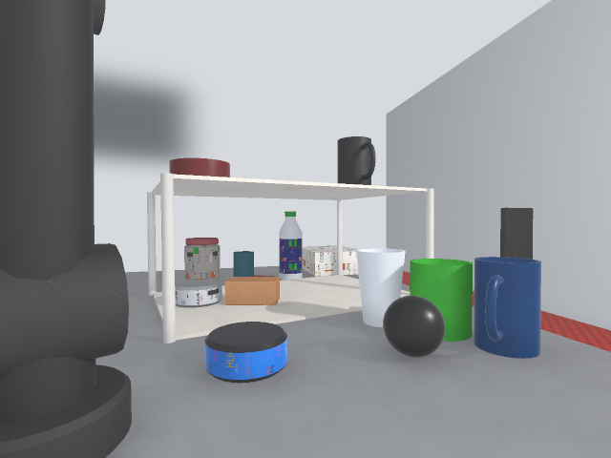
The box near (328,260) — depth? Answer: 92.4 cm
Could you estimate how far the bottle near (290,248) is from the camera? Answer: 86.9 cm
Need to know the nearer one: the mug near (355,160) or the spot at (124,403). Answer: The spot at (124,403)
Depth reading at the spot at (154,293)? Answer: 69.0 cm
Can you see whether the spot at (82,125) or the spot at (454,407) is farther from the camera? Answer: The spot at (454,407)
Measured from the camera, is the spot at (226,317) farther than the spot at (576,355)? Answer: Yes
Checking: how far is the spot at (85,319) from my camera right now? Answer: 20.9 cm
